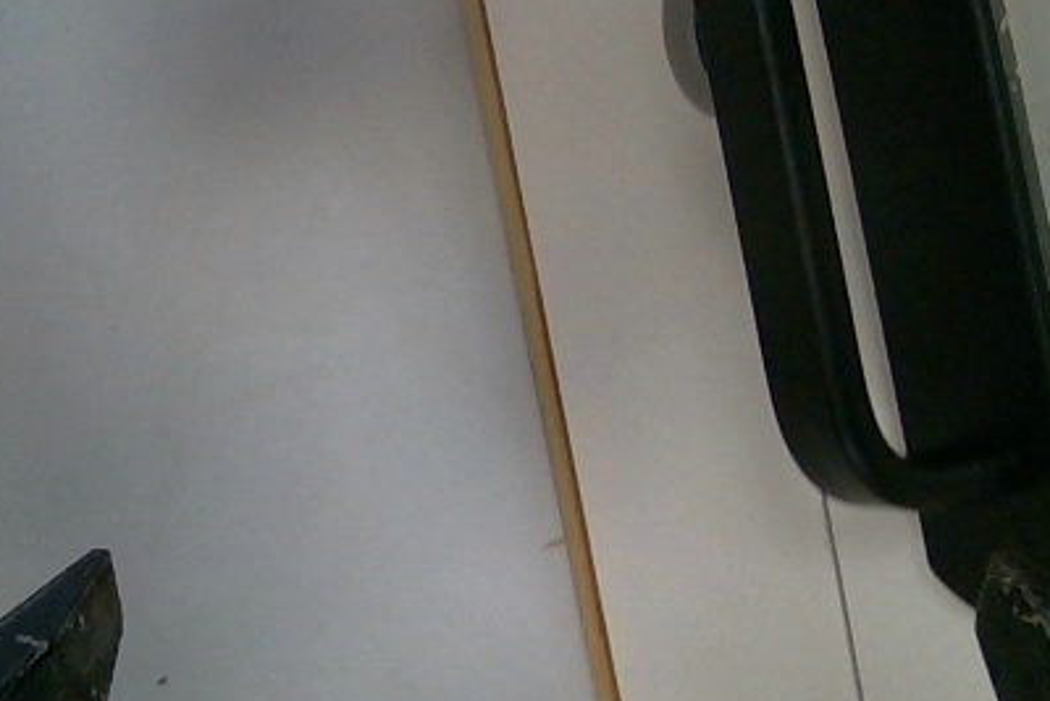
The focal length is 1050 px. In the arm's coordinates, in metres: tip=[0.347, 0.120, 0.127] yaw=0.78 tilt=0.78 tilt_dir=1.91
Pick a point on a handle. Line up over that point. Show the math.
Handle: at (867, 101)
Where the gripper would land: (190, 535)
Error right in the image ~ 0.065 m
Error up in the image ~ 0.067 m
Image right, in the arm's axes = (cos(yaw), sin(yaw)) = (cos(0.78), sin(0.78)) = (0.711, 0.703)
Image up, in the arm's axes = (-sin(yaw), cos(yaw)) = (-0.703, 0.711)
Move = error right * image right + error up * image up = 0.065 * (0.711, 0.703) + 0.067 * (-0.703, 0.711) = (-0.001, 0.093) m
Goal = tip + move = (0.347, 0.120) + (-0.001, 0.093) = (0.346, 0.213) m
Length of the move = sqrt((-0.001)**2 + 0.093**2) = 0.093 m
Lined up to begin with (within 0.02 m)? 0.093 >= 0.02, so no
